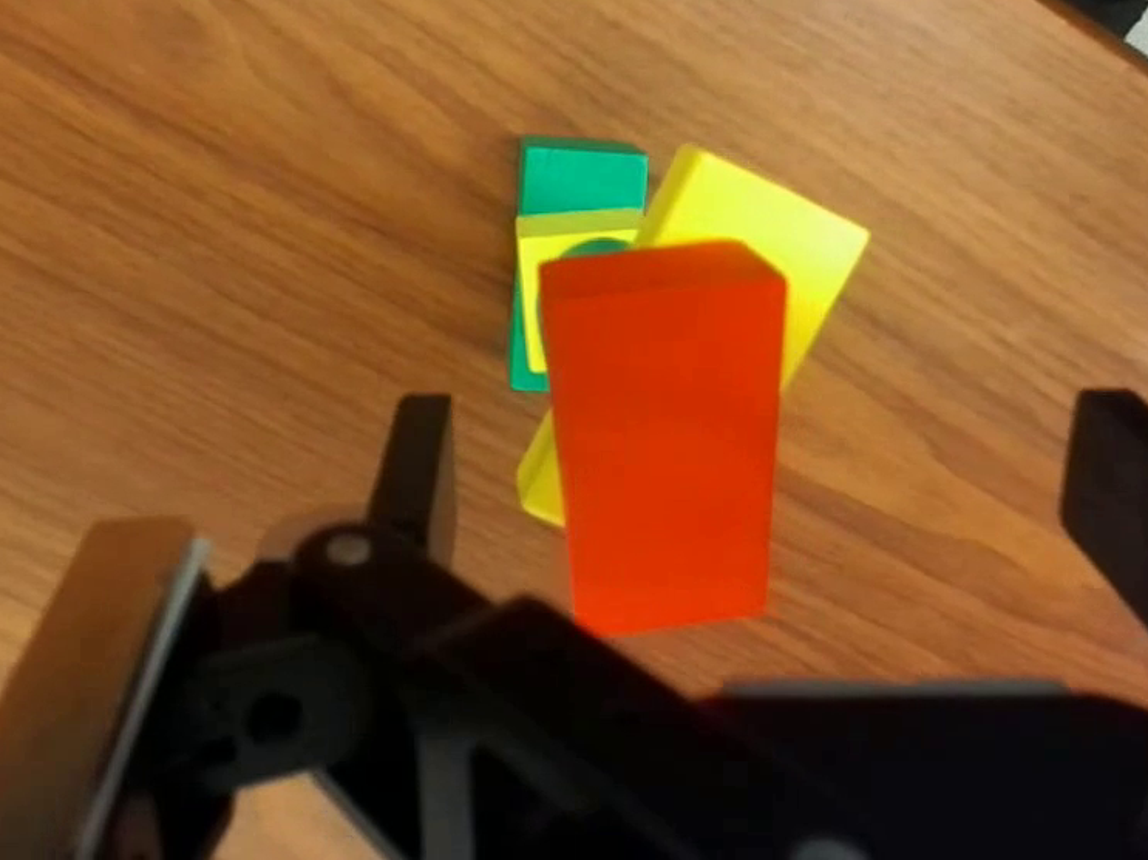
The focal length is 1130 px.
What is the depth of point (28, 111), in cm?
28.6
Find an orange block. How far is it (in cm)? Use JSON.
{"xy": [660, 317], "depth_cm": 13.6}
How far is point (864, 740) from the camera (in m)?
0.090
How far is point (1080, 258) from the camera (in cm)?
30.9
